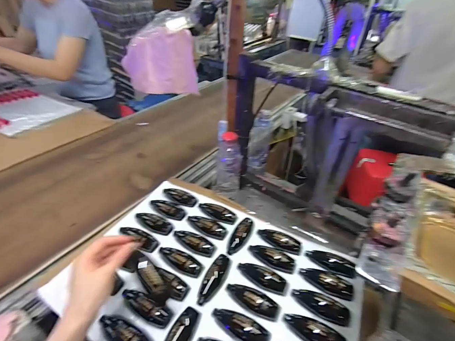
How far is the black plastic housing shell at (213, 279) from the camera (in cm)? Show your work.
Endpoints: (227, 256), (198, 304)
Physical size ≈ 11.0 cm
Apparent size = √((227 − 198)² + (304 − 256)²) = 56 px
Focal length ≈ 250 px
Distance from the camera = focal length × physical size ÷ apparent size = 250 × 11.0 ÷ 56 = 49.1 cm
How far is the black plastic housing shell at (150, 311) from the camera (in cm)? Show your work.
Endpoints: (121, 294), (170, 321)
Physical size ≈ 9.7 cm
Apparent size = √((170 − 121)² + (321 − 294)²) = 56 px
Distance from the camera = focal length × physical size ÷ apparent size = 250 × 9.7 ÷ 56 = 43.3 cm
